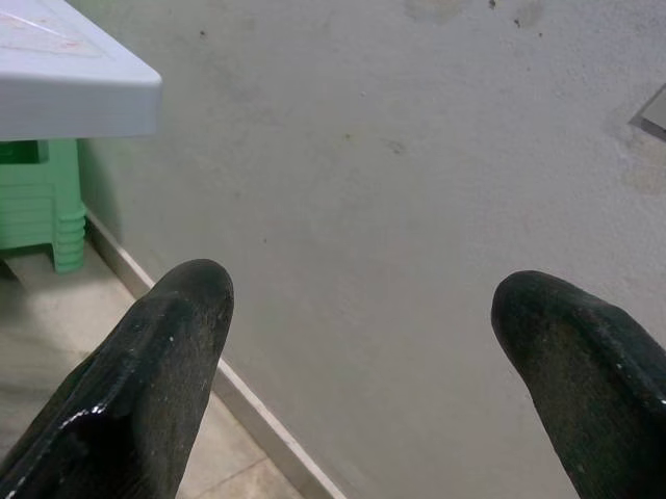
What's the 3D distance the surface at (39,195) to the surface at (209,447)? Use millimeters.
631 millimeters
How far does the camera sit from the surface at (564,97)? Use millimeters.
427 millimeters
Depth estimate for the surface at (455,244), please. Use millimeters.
532 millimeters
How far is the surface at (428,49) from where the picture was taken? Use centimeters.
49.2 centimeters
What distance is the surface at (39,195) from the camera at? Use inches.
34.6 inches
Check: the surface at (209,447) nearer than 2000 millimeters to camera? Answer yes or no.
yes
